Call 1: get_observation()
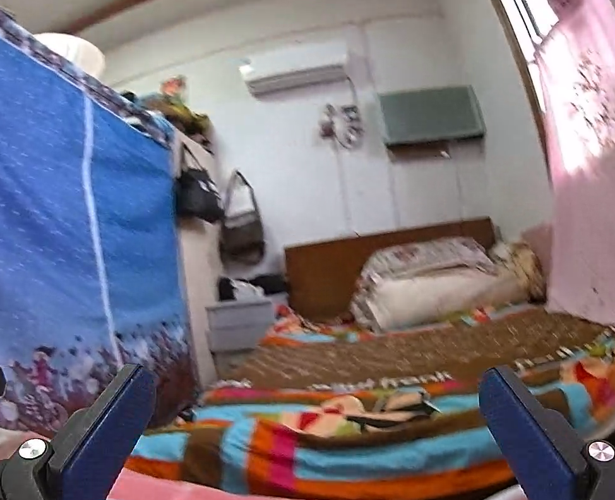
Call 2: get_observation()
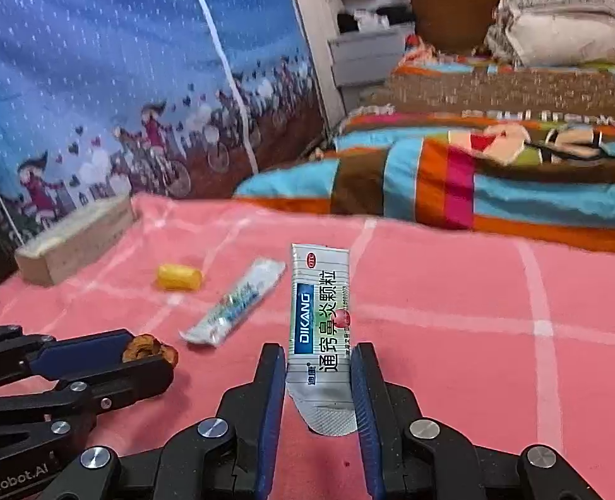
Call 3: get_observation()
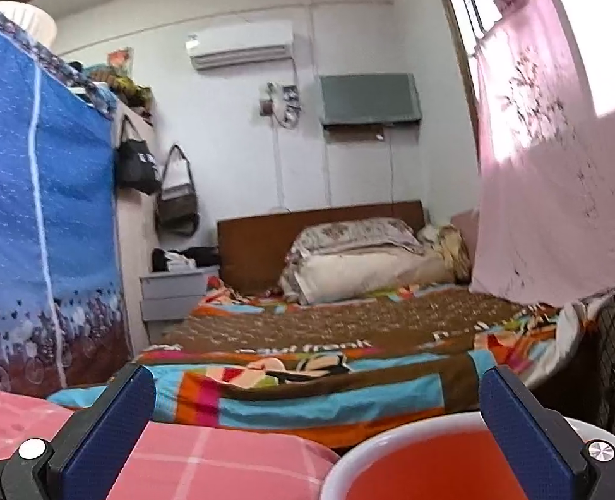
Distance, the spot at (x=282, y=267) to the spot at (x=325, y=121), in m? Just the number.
1.05

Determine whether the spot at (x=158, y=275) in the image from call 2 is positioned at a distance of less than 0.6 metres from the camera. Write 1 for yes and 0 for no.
1

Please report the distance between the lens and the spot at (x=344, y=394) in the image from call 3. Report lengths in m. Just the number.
0.64

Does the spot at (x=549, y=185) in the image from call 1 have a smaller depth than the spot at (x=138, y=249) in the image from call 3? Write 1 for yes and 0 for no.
1

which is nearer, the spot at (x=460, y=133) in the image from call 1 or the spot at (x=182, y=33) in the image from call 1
spot at (x=460, y=133) in the image from call 1

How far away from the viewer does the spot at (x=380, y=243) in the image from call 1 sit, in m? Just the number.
2.46

